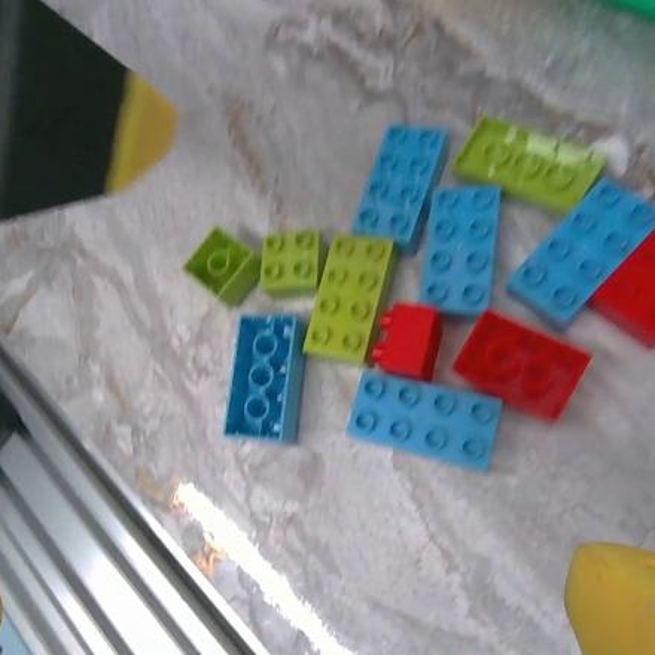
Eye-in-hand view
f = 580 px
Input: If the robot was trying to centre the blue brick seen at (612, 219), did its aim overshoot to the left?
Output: yes
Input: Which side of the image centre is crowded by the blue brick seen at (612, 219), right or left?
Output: right
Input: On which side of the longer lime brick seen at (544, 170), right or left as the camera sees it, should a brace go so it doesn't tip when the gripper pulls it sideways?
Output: left
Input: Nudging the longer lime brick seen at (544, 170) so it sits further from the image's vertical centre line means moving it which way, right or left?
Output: right
